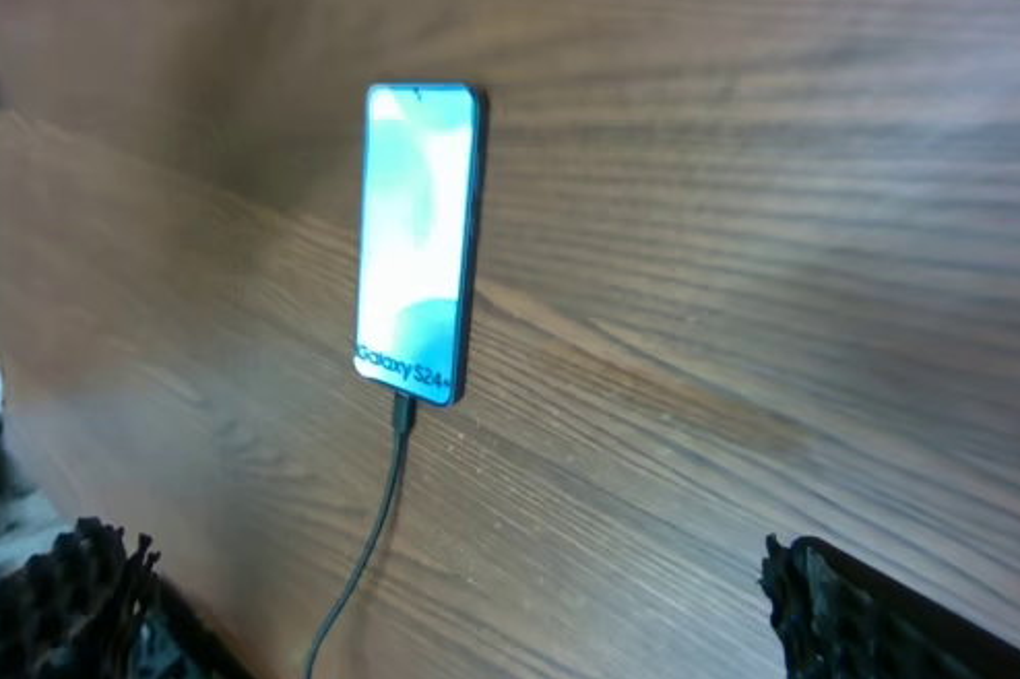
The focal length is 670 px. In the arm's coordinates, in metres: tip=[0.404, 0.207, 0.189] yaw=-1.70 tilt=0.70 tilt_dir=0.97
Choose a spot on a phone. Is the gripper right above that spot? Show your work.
Phone: at (424, 116)
Going straight down, the gripper lands at: (785, 362)
Gap right in the image ≈ -0.170 m
Gap up in the image ≈ 0.103 m
Image right, in the arm's axes = (cos(yaw), sin(yaw)) = (cos(-1.70), sin(-1.70)) = (-0.129, -0.992)
Image up, in the arm's axes = (-sin(yaw), cos(yaw)) = (0.992, -0.129)
Move = gap right × image right + gap up × image up = -0.170 × (-0.129, -0.992) + 0.103 × (0.992, -0.129) = (0.124, 0.155) m
Target = tip + move = (0.404, 0.207) + (0.124, 0.155) = (0.528, 0.362) m
Length of the move = √(0.124² + 0.155²) = 0.198 m
Lined up (within 0.02 m)? 0.198 ≥ 0.02, so no
